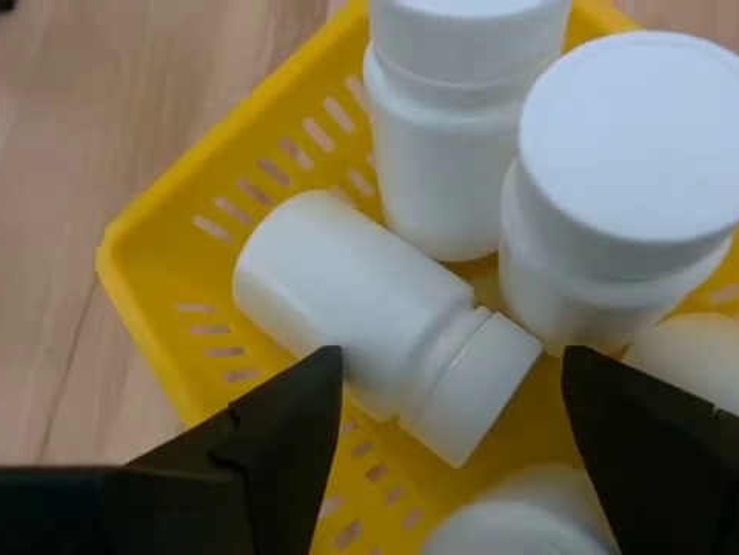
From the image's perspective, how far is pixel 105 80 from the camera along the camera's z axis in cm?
21.2

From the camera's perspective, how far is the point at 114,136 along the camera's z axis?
20.7 cm

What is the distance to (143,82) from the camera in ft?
0.682

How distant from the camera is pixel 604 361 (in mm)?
91

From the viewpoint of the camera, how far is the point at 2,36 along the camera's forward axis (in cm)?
23.0

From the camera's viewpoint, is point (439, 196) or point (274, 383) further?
point (439, 196)

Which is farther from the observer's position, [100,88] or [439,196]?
[100,88]

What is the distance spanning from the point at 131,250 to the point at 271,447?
9.4cm

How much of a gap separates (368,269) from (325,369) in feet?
0.106

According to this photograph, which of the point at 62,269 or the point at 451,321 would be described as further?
the point at 62,269

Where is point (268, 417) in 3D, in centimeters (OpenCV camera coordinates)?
(-1.4, 2.0, 7.2)

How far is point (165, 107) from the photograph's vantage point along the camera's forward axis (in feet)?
0.668

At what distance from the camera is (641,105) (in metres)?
0.073

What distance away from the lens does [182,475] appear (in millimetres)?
46

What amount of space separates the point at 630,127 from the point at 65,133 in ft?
0.717

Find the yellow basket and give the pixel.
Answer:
(162, 285)

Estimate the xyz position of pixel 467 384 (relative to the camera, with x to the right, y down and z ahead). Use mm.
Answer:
(21, 23, 107)

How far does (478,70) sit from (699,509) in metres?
0.078
